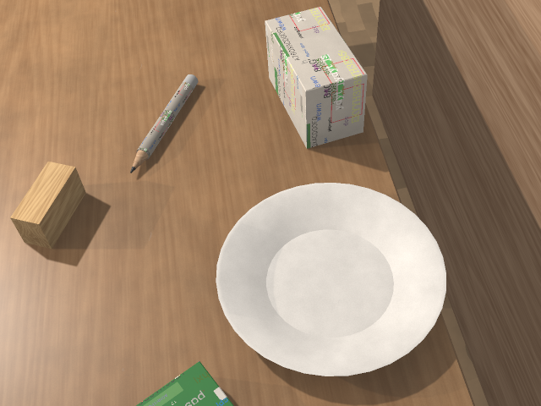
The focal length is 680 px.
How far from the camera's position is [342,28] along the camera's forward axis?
2.088 metres

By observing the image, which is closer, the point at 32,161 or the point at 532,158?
the point at 32,161

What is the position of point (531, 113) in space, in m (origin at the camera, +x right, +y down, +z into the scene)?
(0.363, -0.124, 0.950)

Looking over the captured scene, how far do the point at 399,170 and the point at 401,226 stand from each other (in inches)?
45.01

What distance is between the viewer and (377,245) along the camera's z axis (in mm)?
596

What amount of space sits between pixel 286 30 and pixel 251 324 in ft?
0.989

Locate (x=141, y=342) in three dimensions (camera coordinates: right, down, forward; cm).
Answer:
(-10.5, 11.4, 55.4)

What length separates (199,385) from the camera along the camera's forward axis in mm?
501

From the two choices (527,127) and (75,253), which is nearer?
(75,253)

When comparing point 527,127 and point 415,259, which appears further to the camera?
point 527,127

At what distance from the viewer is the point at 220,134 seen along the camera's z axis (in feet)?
2.295

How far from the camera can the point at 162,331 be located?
22.05 inches

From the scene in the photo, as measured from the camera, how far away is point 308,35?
0.672 metres

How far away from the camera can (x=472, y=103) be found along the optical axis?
1.163m

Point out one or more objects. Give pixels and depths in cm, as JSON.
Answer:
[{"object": "marker", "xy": [164, 121], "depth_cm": 69.8}, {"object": "plate", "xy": [330, 279], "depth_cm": 57.8}]

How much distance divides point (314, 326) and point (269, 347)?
0.045m

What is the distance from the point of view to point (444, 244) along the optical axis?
1445mm

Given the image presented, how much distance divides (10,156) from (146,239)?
189 millimetres
